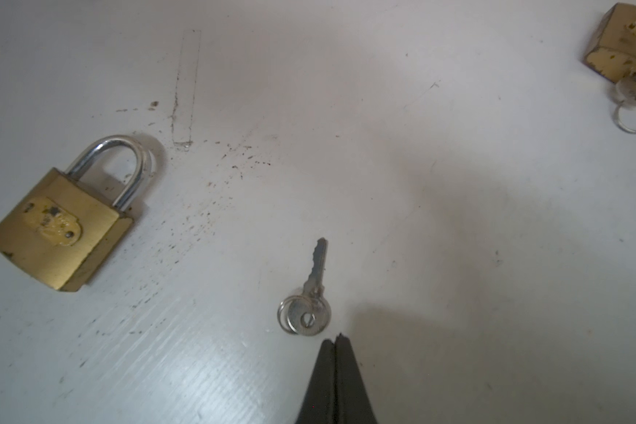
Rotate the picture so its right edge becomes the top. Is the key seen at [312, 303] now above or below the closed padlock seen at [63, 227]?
above
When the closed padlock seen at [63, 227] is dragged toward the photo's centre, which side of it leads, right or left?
right
